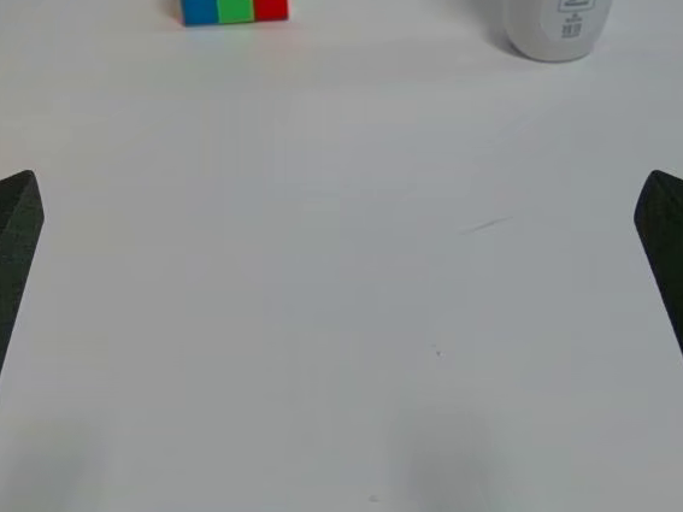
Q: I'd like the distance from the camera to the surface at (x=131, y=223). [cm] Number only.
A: 28.4
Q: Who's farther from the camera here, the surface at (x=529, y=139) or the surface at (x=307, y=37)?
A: surface at (x=307, y=37)
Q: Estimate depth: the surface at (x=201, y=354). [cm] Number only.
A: 24.2
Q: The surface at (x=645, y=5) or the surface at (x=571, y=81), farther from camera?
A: surface at (x=645, y=5)
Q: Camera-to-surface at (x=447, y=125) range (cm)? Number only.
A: 33.3
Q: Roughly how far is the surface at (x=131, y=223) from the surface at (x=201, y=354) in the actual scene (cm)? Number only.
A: 6.9
